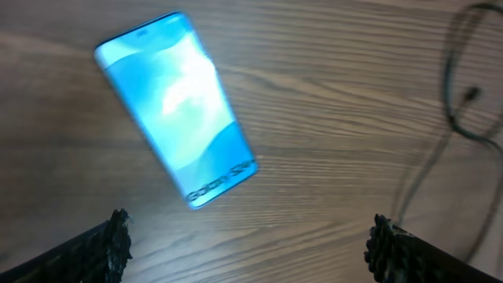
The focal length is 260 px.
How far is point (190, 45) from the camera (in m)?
0.207
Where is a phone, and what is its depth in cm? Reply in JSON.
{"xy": [154, 61], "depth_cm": 19.9}
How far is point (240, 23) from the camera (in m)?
0.227
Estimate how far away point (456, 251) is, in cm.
43.6
